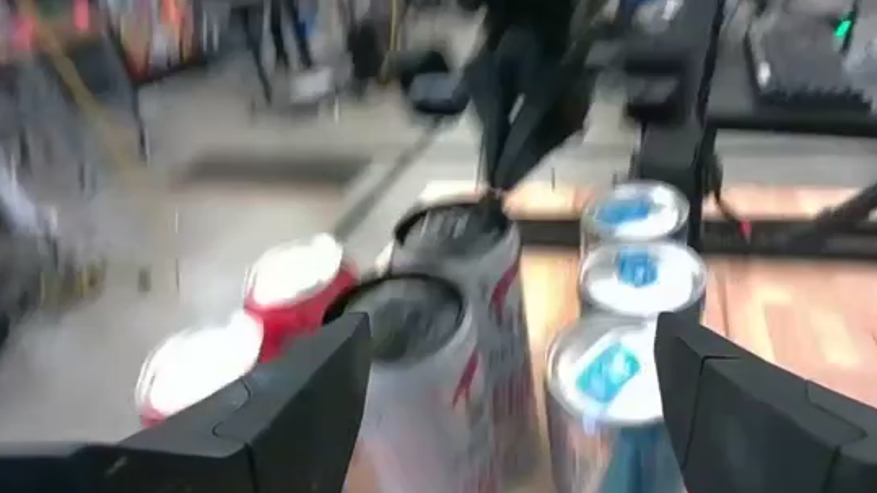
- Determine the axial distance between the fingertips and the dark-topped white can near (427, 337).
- Still 0.060 metres.
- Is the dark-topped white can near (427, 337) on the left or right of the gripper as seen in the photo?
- Easy: left.
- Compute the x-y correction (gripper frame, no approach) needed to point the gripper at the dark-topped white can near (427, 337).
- You'd move 0.020 metres to the left and 0.035 metres down.
